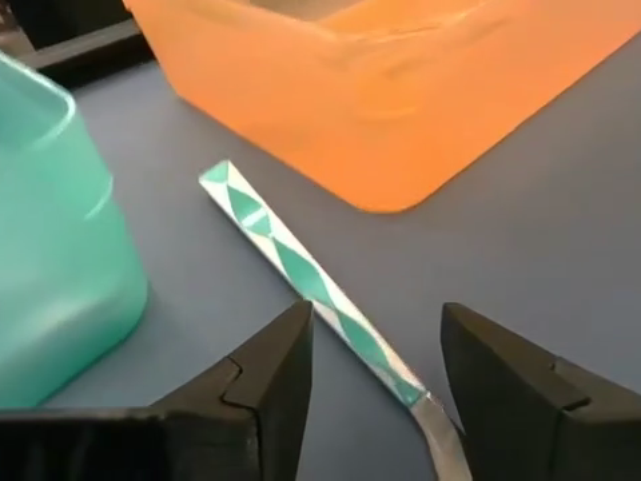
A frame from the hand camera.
TCP approach offset of the silver knife at x=310, y=282 (centimetres): 2.5
left/right shift for the silver knife at x=310, y=282 (centimetres): 1.9 left
